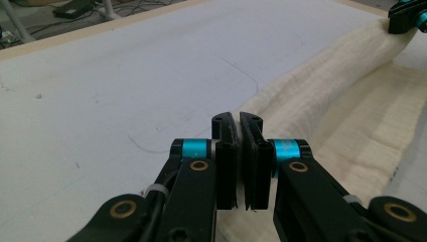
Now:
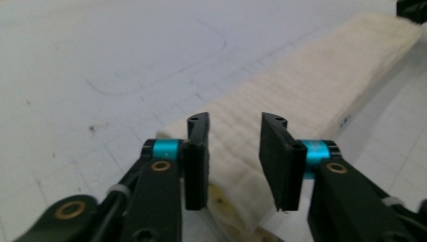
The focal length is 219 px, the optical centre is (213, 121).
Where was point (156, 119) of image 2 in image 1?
hidden
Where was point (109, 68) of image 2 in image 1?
[148, 121]
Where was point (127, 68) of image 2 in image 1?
[166, 120]
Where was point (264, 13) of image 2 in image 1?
[289, 49]
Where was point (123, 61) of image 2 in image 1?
[161, 112]
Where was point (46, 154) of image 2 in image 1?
hidden
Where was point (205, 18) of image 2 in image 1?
[233, 58]
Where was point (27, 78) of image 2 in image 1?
[73, 137]
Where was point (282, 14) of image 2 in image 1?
[307, 49]
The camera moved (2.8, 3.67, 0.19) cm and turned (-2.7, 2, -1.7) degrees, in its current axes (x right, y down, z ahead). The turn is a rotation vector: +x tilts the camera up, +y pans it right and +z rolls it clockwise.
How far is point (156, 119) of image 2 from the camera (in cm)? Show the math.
In image 1: hidden, so can't triangulate
Depth by eye ≈ 16.3 cm
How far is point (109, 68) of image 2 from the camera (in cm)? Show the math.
In image 1: (148, 121)
Lens distortion: small
Corrected for the turn = (148, 121) rotated by (2.7, -2, 1.7) degrees = (140, 109)
Shift in y = 109 − 68 = 41 px
Pixels from centre = 109 − 121 = -12 px
Depth = (focal length × move down − pixels from centre × move ahead) / shift = (219 × 3.67 − (-12) × 0.19) / 41 = (803.73 − (-2.28)) / 41 = 806.01 / 41 = 19.7 cm
